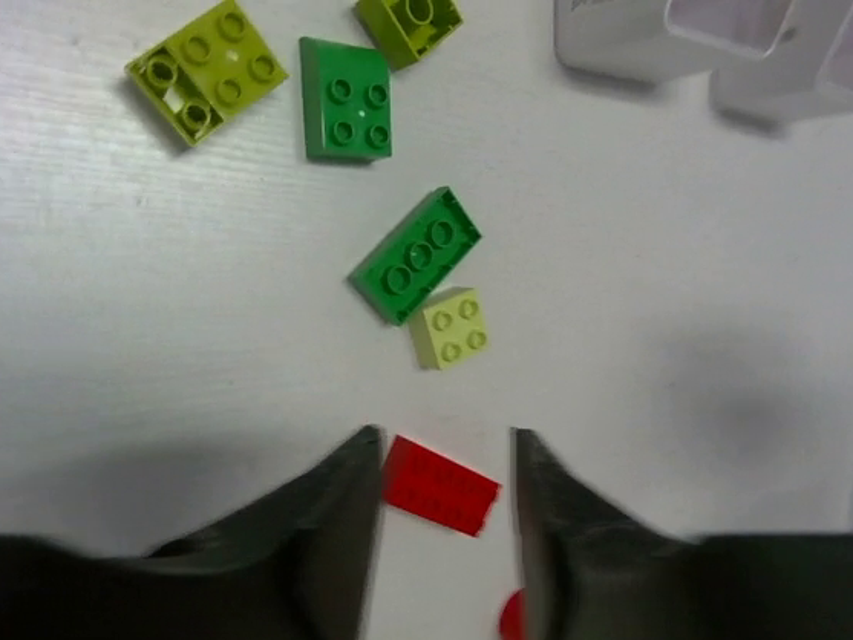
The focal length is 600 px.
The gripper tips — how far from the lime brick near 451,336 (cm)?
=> 14.5 centimeters
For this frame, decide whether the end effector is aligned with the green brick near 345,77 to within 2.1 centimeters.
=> Nope
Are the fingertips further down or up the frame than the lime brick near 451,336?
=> Down
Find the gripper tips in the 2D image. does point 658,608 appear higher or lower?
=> Lower
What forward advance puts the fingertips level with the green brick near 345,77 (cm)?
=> 15.9 centimeters
